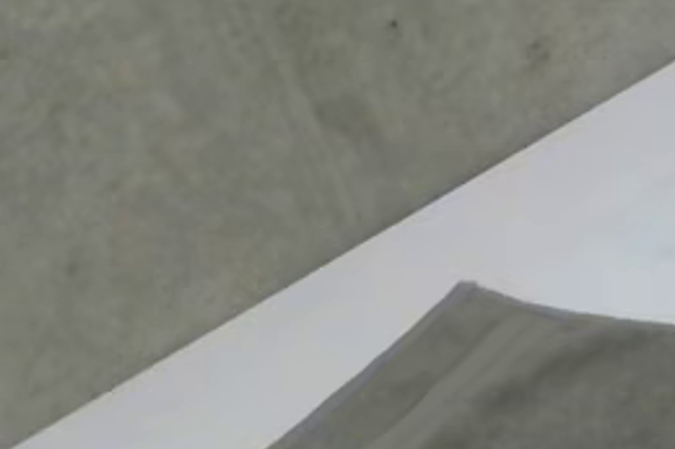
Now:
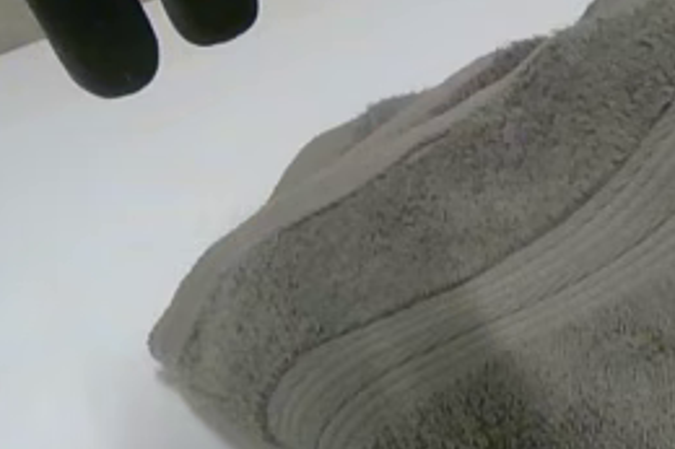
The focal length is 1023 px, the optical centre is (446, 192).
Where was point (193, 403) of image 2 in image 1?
out of view
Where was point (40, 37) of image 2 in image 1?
out of view
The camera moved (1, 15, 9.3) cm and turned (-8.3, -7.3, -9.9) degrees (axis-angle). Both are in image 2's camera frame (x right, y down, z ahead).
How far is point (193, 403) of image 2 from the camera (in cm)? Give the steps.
In image 1: out of view, so can't triangulate
Estimated depth: about 29.8 cm
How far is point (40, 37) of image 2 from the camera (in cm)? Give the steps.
In image 1: out of view, so can't triangulate
Estimated depth: about 72.5 cm
